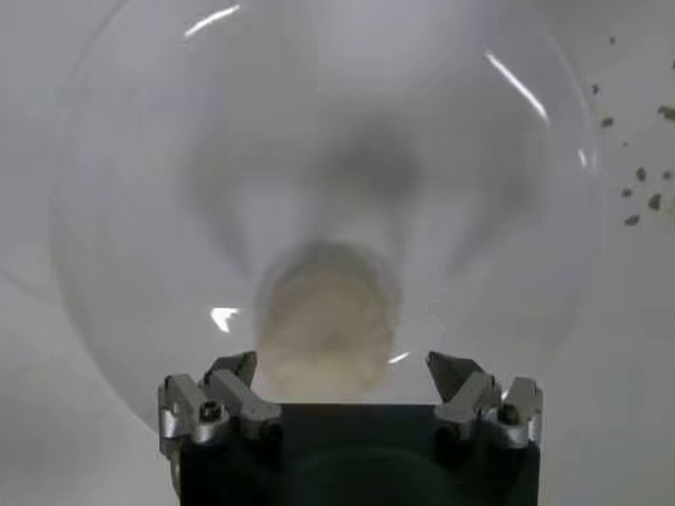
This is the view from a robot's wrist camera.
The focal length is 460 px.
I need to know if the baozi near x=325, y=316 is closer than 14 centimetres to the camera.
No.

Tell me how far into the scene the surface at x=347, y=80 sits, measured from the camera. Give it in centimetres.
27.2 centimetres.

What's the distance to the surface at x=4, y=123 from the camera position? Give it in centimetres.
26.4 centimetres.

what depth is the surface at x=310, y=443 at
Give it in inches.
5.6 inches.

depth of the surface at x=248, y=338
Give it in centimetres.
28.2 centimetres.

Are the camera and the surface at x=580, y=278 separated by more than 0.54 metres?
No.

